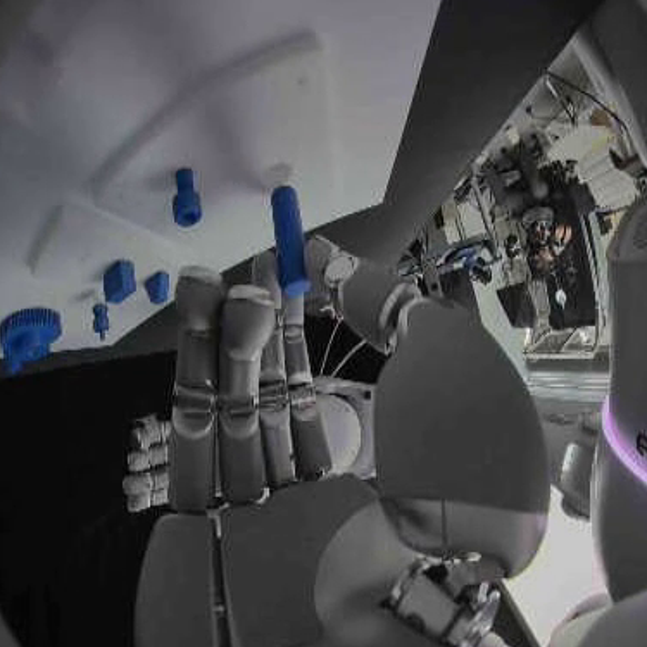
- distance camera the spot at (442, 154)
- The spot at (442, 154) sits about 16.1 cm away.
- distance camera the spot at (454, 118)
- The spot at (454, 118) sits about 12.1 cm away.
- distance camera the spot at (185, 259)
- The spot at (185, 259) sits about 16.7 cm away.
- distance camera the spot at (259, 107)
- The spot at (259, 107) sits about 8.1 cm away.
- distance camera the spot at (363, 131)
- The spot at (363, 131) sits about 11.9 cm away.
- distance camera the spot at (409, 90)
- The spot at (409, 90) sits about 9.5 cm away.
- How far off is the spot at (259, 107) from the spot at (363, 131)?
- Best guess: 6.5 cm.
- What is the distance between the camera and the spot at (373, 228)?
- About 28.3 cm.
